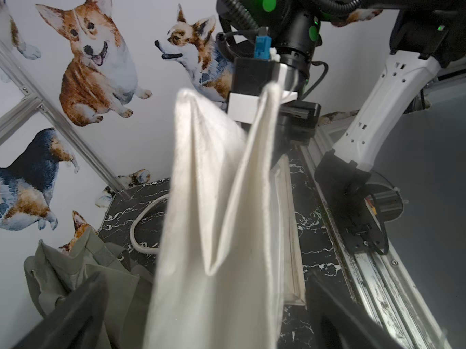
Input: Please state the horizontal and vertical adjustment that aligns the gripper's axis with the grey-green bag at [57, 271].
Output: 275 millimetres left; 279 millimetres down
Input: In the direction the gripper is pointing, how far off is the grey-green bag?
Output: 219 millimetres
